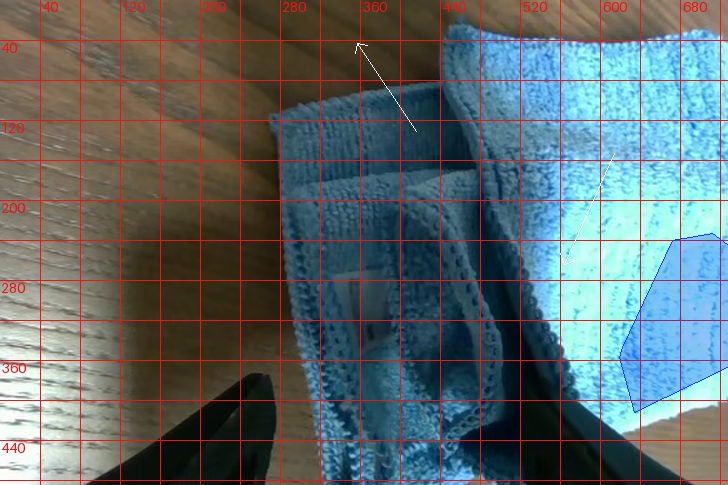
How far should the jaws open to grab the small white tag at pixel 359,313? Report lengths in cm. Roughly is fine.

1 cm

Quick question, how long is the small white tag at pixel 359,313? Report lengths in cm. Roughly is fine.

2 cm

